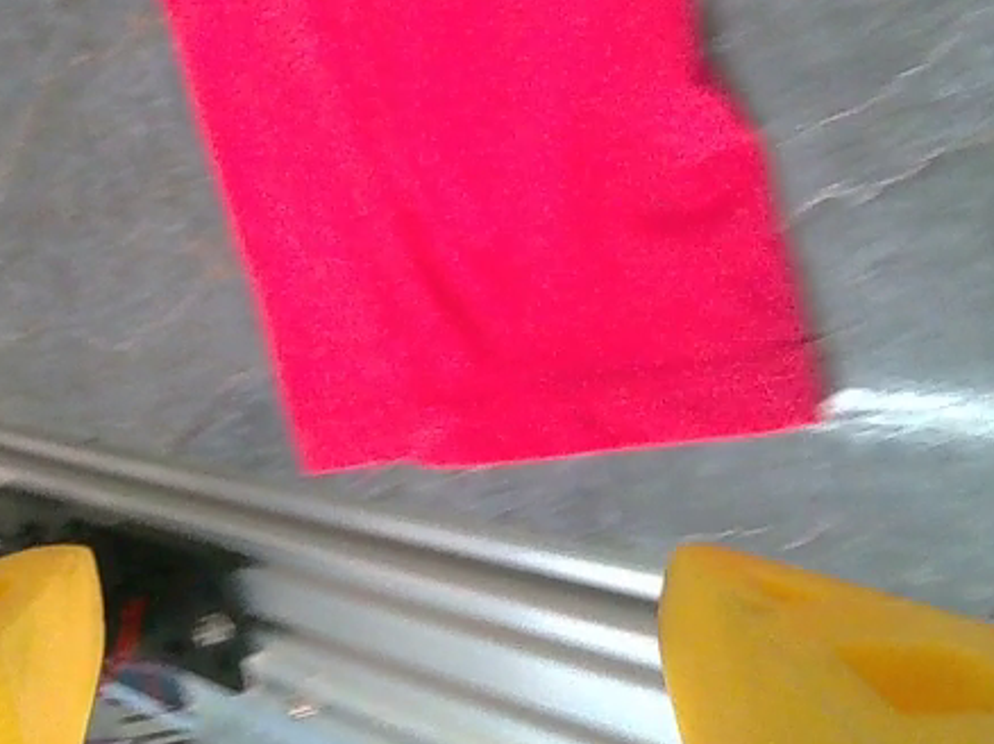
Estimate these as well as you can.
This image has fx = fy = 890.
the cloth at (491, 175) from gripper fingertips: 18 cm
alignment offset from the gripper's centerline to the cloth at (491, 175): 3 cm right; 2 cm down
